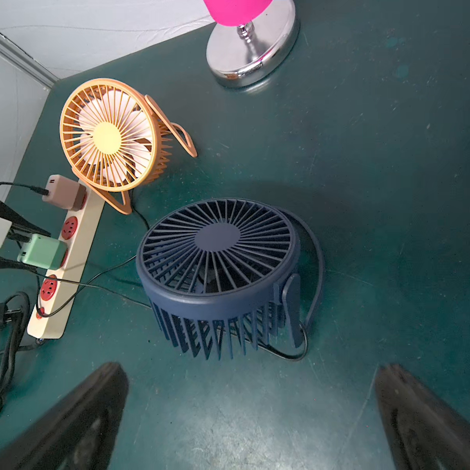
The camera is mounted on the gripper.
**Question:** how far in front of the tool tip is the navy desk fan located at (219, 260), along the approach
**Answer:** 10.3 cm.

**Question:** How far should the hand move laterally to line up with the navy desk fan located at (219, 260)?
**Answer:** Looks like 2.0 cm left.

